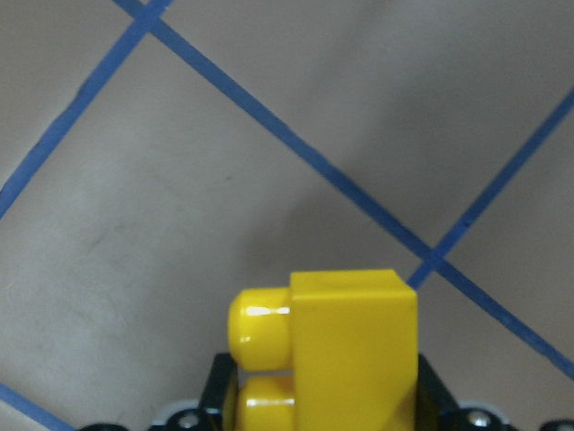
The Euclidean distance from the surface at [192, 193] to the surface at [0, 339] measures 15.5 centimetres.
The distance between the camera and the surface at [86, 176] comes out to 27.3 centimetres.
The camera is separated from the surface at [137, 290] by 28.2 centimetres.
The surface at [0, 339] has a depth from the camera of 27.8 centimetres.
